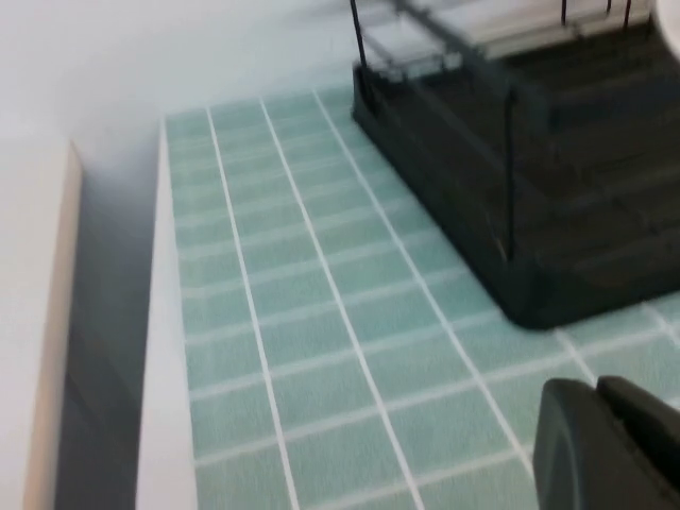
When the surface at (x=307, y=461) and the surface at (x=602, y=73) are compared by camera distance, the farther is the surface at (x=602, y=73).
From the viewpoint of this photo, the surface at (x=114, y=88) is 63.2 centimeters away.
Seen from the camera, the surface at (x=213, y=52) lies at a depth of 62.8 centimeters.
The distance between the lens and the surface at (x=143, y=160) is 67.9 centimeters.
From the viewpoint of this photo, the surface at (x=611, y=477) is 8.2 centimeters away.
